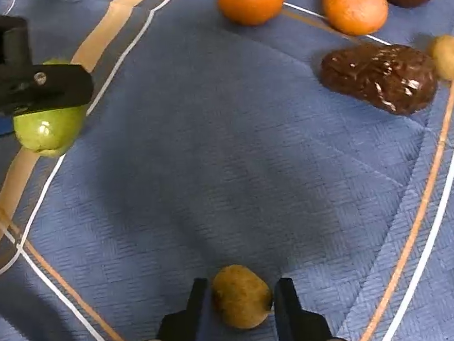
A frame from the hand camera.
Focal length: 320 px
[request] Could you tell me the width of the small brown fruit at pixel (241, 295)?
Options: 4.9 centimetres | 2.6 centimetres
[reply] 2.6 centimetres
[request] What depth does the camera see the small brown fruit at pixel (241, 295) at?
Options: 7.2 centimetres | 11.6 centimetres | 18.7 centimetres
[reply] 11.6 centimetres
